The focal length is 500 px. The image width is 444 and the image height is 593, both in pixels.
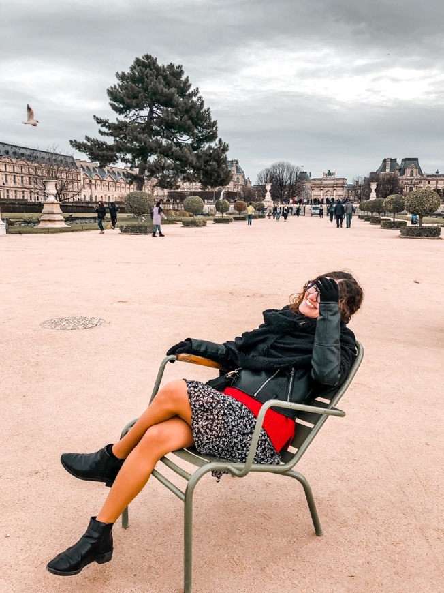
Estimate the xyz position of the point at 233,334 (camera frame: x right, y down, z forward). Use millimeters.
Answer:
(132, 443, 5852)

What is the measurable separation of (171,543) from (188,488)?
68cm

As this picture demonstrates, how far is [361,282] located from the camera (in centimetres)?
984

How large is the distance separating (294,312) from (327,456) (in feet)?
3.72

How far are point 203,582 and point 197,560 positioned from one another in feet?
0.48

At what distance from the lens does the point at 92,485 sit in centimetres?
294

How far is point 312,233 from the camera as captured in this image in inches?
1072

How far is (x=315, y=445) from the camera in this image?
3387 millimetres

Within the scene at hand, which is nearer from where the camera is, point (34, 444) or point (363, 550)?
point (363, 550)

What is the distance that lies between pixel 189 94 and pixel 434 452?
39923mm

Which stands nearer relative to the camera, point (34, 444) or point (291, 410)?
point (291, 410)

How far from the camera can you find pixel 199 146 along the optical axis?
40.5 m

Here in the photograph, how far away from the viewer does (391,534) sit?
8.20 ft

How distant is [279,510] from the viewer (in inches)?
106

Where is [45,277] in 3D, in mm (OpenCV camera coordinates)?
(-3651, -387, 10312)

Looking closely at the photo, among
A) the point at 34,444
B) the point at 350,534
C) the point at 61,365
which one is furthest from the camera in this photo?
the point at 61,365

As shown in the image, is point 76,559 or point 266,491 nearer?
point 76,559

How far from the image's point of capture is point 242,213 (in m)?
60.7

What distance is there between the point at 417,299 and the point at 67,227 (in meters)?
24.3

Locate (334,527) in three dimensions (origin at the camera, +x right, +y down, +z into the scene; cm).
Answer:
(58, 118, 256)

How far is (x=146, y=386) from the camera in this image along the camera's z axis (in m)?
4.30

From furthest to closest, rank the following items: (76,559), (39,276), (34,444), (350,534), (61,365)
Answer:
(39,276) → (61,365) → (34,444) → (350,534) → (76,559)

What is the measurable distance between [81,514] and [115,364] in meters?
2.31
